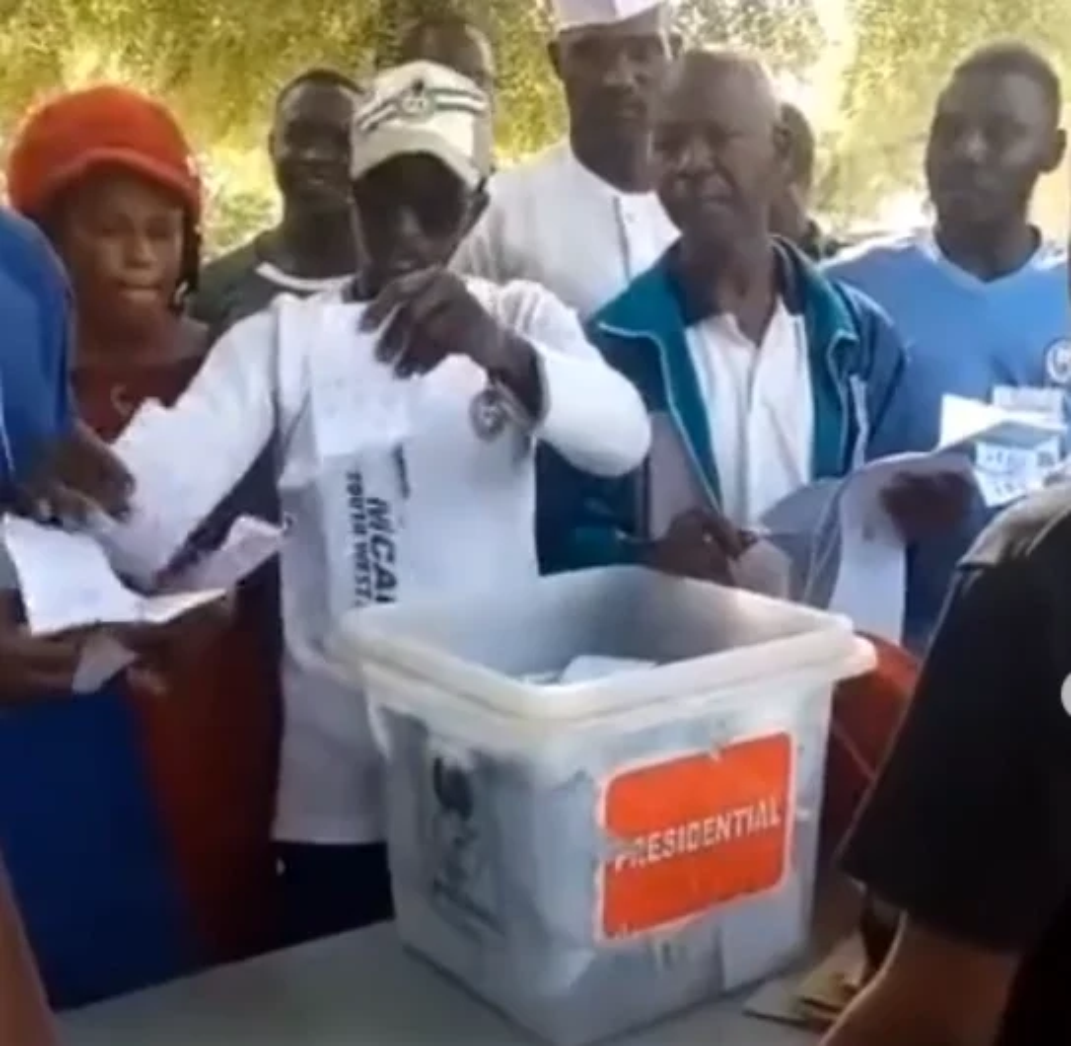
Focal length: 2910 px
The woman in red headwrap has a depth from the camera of 3.57m.
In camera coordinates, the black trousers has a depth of 3.87m.
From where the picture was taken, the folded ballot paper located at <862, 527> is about 4.13m away.
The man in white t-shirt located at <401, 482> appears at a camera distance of 3.76m.
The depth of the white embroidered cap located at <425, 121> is 3.71m.
